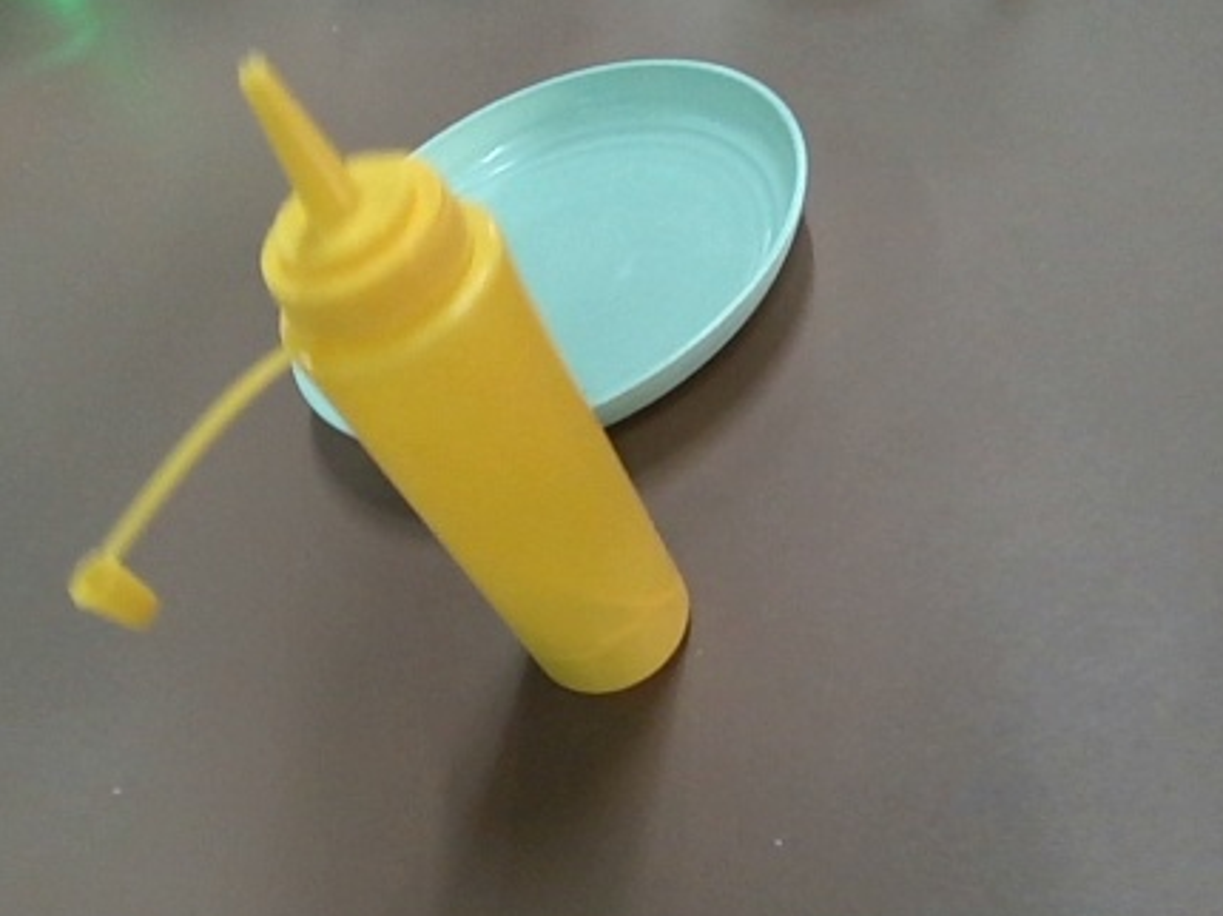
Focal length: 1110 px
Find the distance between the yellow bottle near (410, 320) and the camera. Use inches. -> I'd estimate 7.8 inches.
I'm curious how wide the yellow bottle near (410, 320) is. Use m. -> Somewhere near 0.043 metres.
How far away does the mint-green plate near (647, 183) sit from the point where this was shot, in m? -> Roughly 0.418 metres.
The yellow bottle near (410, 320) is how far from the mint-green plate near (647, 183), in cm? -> 25.1 centimetres or so.
